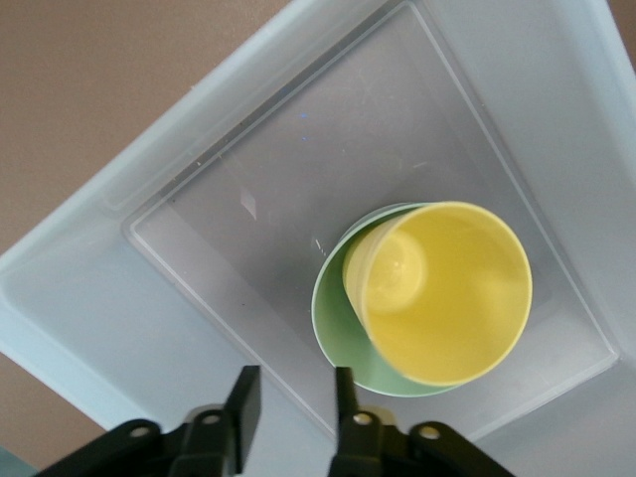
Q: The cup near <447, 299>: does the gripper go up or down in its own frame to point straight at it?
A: Up
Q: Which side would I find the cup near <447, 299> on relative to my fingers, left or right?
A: Right
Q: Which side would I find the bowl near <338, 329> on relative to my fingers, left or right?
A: Right
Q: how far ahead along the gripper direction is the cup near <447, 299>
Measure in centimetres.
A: 6.9 cm
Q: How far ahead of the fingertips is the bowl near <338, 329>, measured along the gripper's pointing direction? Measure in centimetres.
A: 7.6 cm
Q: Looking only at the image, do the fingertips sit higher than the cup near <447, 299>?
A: No
